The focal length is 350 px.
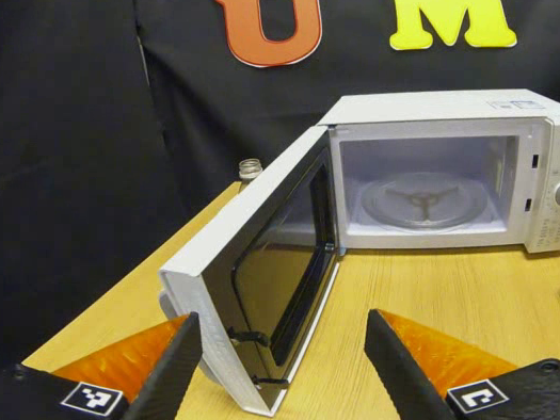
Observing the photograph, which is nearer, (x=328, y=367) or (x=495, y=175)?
(x=328, y=367)

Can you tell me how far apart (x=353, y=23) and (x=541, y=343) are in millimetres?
864

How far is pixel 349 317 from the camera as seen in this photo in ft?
1.40

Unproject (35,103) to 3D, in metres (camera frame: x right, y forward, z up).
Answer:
(-0.617, 0.651, 0.275)

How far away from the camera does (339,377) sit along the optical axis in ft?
1.11

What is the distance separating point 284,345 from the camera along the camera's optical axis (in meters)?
0.32

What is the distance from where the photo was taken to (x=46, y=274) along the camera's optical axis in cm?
76.8

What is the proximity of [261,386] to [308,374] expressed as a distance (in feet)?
0.35

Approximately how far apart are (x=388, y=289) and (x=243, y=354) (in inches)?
11.46

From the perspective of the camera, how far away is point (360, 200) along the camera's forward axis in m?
0.63

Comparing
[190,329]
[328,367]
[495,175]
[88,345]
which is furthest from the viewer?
[495,175]

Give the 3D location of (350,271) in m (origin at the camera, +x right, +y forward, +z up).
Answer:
(0.109, 0.518, -0.111)

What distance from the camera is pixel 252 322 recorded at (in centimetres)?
25.0

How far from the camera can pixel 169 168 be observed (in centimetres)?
100.9

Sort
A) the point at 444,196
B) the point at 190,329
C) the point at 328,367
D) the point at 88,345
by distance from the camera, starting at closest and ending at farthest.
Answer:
the point at 190,329 < the point at 328,367 < the point at 88,345 < the point at 444,196

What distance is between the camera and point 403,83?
2.545 ft

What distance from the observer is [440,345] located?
0.11 m

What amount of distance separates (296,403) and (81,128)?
2.796 feet

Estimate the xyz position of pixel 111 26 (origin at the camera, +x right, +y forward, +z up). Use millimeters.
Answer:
(-482, 733, 562)

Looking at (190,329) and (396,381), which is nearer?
(396,381)

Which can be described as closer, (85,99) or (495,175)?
(495,175)

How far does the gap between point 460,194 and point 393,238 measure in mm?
184

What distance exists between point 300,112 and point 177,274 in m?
0.77
